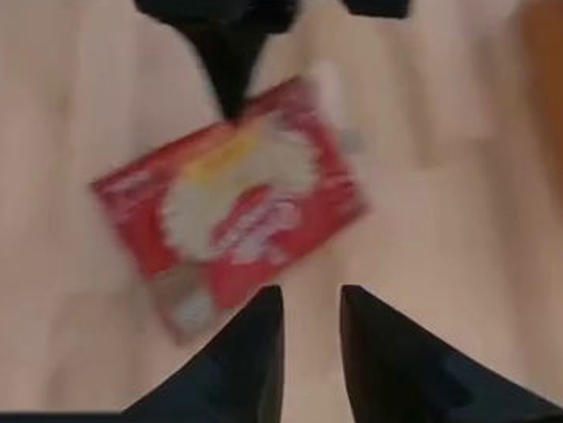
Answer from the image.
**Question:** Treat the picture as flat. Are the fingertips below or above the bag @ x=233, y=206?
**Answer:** Below

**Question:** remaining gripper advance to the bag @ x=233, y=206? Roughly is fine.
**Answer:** 19 cm

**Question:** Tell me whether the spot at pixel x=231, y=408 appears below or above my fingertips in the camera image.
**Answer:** Below

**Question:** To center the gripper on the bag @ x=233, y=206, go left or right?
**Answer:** Left

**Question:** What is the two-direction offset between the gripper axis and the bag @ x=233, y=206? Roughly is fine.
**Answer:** Left by 3 cm and down by 5 cm

